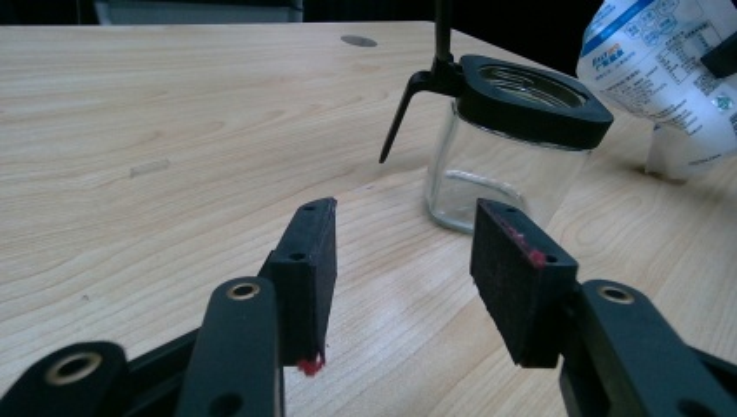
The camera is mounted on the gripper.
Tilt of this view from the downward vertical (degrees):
52
